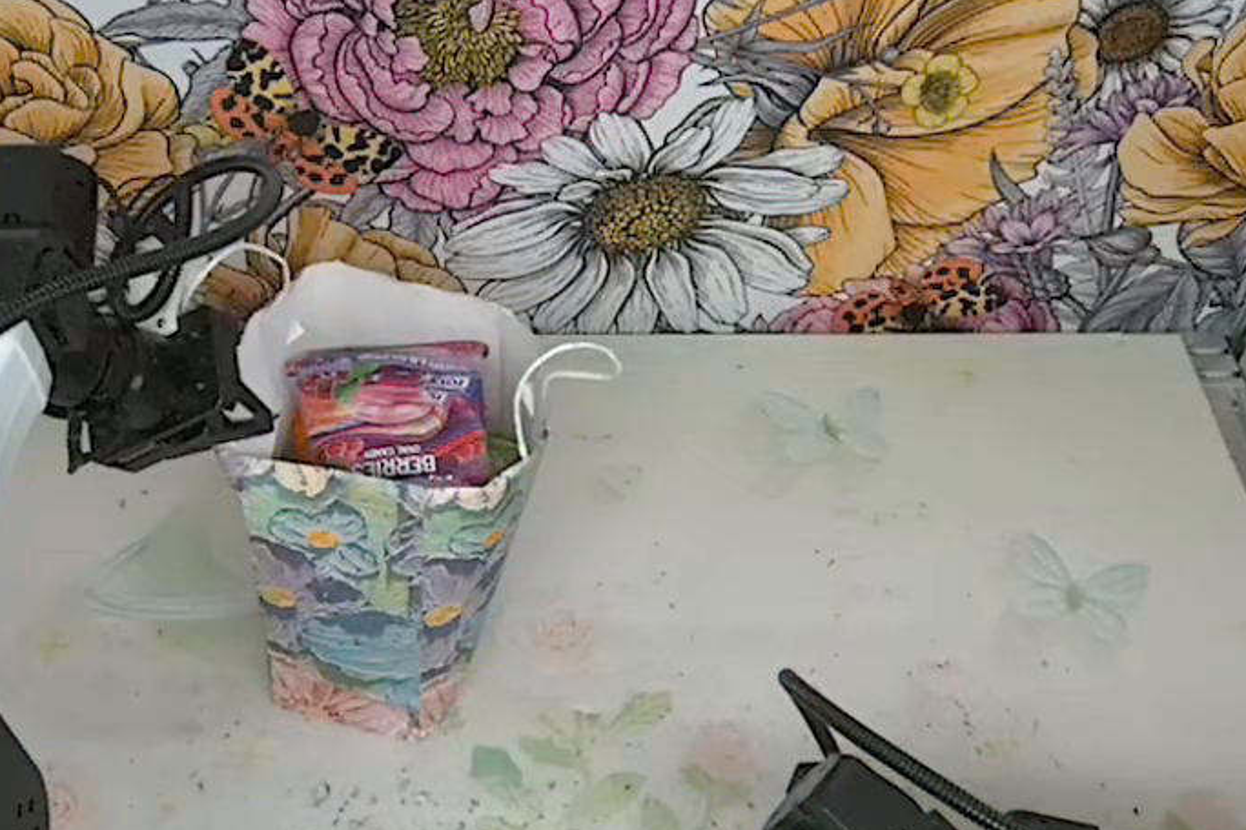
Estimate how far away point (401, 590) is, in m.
0.861
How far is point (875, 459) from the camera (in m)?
1.176
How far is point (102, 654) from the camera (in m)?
1.044
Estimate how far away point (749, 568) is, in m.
1.090
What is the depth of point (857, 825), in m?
0.675
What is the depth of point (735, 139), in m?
1.116
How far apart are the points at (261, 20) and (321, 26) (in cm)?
4.4
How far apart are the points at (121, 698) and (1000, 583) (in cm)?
67.8
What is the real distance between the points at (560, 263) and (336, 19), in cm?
29.2
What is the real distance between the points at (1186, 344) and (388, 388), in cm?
78.2
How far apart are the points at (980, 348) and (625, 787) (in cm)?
56.9
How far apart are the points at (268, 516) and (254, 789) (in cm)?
24.4
